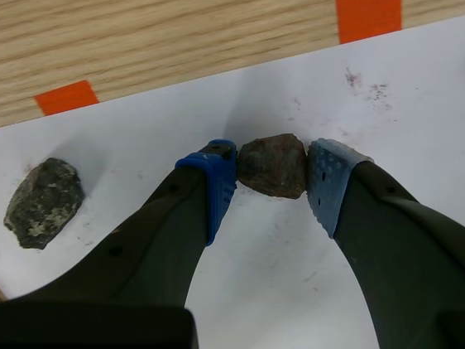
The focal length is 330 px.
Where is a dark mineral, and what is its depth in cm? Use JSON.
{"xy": [47, 199], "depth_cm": 10.7}
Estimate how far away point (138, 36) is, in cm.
10.1
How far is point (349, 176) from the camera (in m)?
0.107
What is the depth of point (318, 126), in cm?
11.7
